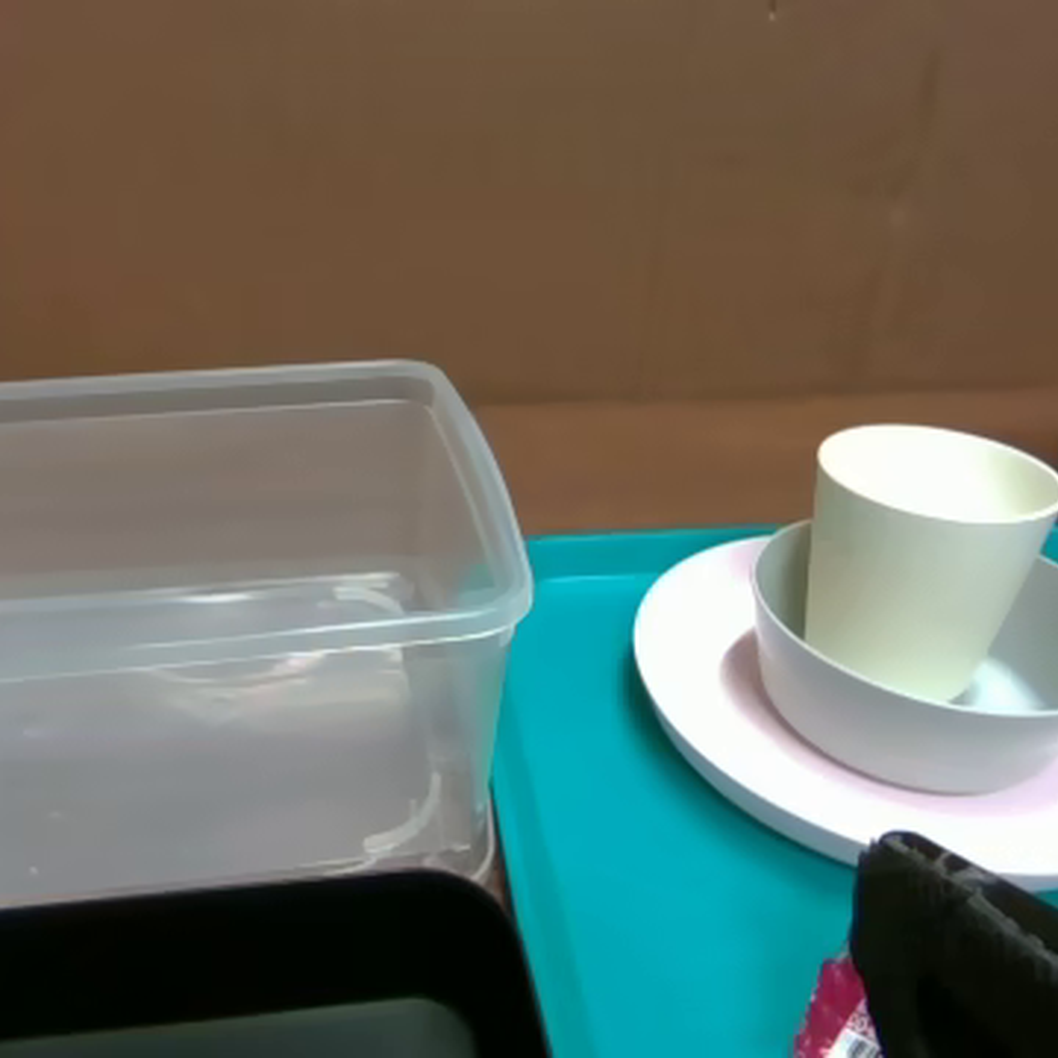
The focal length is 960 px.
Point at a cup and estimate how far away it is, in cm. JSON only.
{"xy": [891, 586], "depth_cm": 31.6}
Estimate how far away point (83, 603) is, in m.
0.418
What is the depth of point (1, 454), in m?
0.379
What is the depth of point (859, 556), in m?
0.319
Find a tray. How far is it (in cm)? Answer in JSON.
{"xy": [683, 915], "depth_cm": 27.3}
